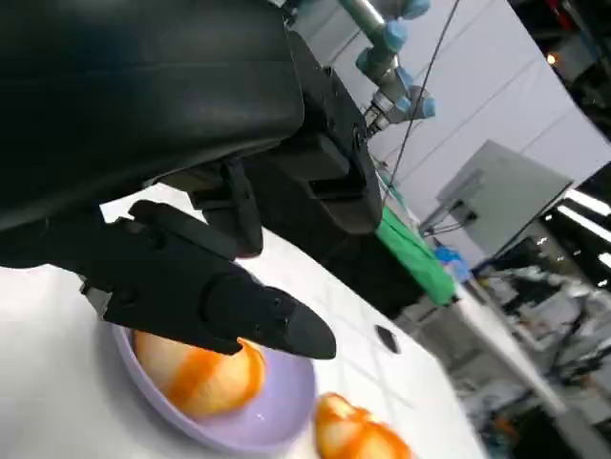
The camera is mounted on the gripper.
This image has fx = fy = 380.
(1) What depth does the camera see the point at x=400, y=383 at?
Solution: The depth is 0.5 meters.
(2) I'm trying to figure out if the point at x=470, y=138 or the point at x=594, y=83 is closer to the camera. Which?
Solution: The point at x=470, y=138 is closer to the camera.
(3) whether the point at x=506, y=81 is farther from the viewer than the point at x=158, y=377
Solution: Yes
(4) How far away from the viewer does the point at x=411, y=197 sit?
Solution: Looks like 2.3 meters.
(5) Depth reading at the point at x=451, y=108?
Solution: About 2.1 meters.
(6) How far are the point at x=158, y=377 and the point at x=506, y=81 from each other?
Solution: Approximately 2.3 meters.
